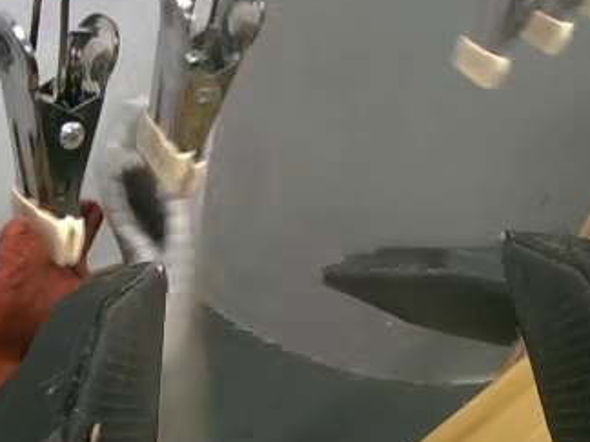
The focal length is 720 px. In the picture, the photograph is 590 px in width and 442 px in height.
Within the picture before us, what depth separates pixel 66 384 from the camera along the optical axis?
0.237 ft

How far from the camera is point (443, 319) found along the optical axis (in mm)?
160

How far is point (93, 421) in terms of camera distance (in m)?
0.072

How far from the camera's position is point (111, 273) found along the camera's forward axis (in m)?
0.099

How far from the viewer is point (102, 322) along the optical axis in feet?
0.270

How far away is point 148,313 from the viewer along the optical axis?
97mm
